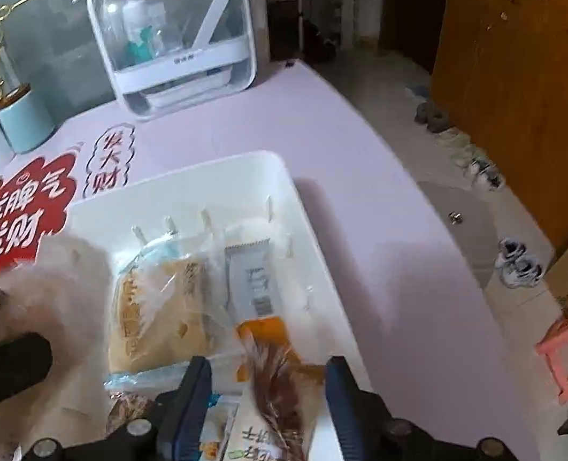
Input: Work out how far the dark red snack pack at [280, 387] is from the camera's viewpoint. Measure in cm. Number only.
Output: 22
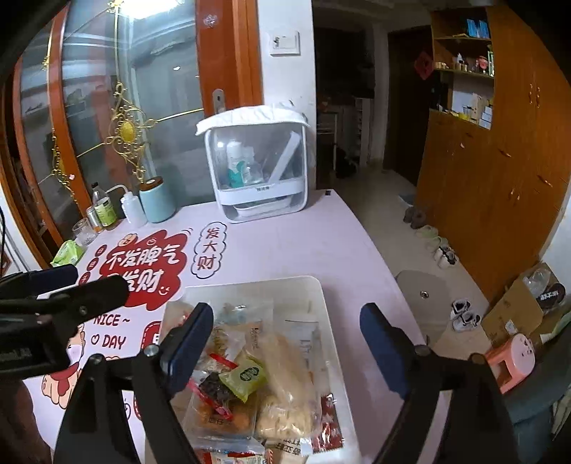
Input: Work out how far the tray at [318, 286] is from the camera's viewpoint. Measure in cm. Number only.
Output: 32
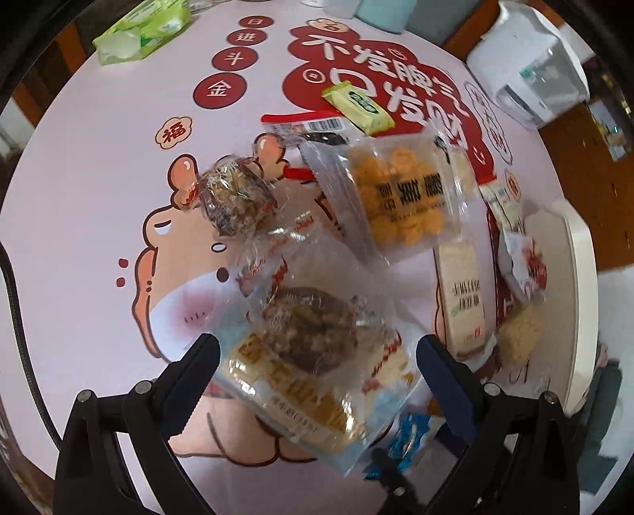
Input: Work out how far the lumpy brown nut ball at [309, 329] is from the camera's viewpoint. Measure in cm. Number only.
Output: 14
